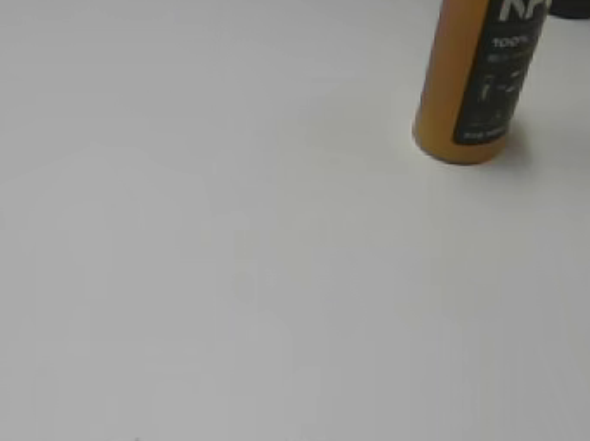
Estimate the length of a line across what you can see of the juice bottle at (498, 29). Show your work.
Physical span ≈ 5.2 cm
Endpoints: (439, 16), (538, 38)
Span in pixels = sqrt((538 - 439)^2 + (38 - 16)^2) = 101 px
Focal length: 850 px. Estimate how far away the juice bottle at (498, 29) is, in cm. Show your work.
Distance = focal length * physical span / span in pixels = 850 * 5.2 / 101 = 43.8 cm
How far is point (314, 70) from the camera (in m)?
0.574
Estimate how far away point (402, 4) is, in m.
0.622
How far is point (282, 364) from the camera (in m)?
0.414
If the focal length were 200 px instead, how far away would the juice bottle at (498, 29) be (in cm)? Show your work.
Distance = focal length * physical span / span in pixels = 200 * 5.2 / 101 = 10.3 cm
